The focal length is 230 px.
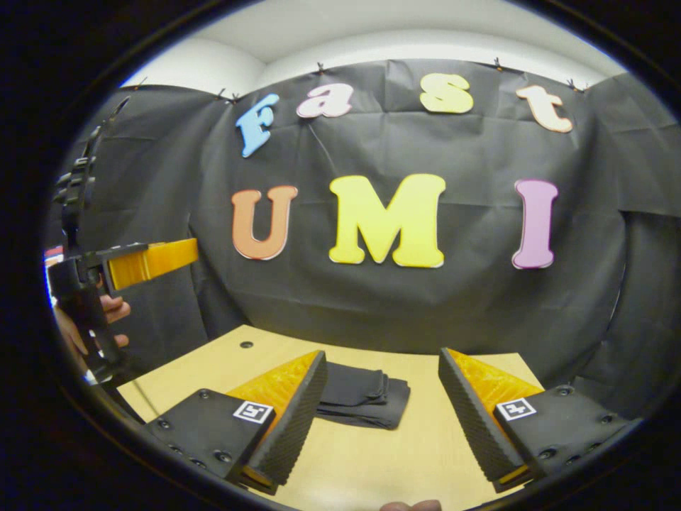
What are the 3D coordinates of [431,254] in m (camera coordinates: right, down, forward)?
(0.285, -0.005, 0.673)

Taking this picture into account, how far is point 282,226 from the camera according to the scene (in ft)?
2.779

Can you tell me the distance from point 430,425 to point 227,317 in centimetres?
91.7

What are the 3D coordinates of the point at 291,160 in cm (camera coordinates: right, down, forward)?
(-21.0, -42.3, 82.4)

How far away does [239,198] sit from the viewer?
854 millimetres

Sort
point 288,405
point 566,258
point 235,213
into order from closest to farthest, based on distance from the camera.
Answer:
1. point 288,405
2. point 566,258
3. point 235,213

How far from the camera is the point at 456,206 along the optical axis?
0.624 m

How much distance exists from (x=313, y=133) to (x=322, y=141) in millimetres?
67

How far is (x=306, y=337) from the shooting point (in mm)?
863

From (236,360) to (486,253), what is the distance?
95.0cm

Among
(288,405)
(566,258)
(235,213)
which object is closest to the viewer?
(288,405)

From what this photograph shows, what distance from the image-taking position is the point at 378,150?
0.697 meters

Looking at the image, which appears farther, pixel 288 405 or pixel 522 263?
pixel 522 263

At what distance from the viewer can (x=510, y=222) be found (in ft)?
1.832

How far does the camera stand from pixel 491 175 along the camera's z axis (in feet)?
1.855

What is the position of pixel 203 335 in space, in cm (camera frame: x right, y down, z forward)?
(-70.9, 43.2, 92.4)

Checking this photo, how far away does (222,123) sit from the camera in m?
0.834

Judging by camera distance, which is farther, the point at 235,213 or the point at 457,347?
the point at 235,213

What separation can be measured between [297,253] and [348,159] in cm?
42.4

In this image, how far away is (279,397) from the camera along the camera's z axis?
0.290 feet

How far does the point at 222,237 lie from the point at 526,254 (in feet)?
3.744

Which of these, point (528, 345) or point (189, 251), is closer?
point (528, 345)

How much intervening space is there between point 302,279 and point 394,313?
1.181ft
